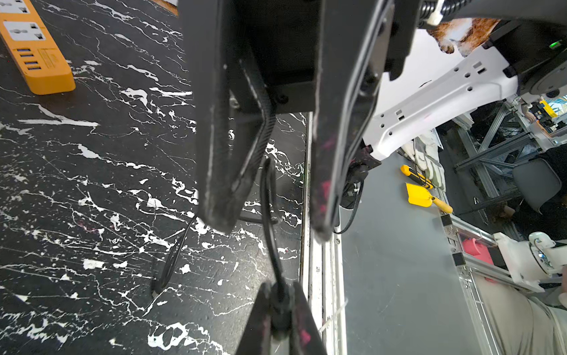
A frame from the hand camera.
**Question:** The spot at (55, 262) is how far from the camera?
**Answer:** about 24.9 cm

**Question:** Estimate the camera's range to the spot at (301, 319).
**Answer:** about 7.4 cm

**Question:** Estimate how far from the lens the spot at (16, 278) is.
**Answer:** about 23.1 cm

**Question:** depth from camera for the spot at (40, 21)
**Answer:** about 31.7 cm

